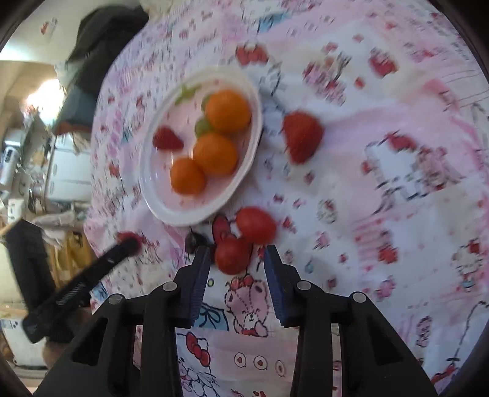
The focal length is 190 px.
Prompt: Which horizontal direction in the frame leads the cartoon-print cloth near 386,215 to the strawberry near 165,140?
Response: left

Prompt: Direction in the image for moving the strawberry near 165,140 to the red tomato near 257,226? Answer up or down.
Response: down

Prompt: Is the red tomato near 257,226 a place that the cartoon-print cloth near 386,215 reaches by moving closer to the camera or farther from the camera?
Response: farther

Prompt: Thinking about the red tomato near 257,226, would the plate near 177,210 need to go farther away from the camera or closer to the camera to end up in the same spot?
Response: closer

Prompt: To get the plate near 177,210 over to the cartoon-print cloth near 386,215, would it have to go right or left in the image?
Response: right

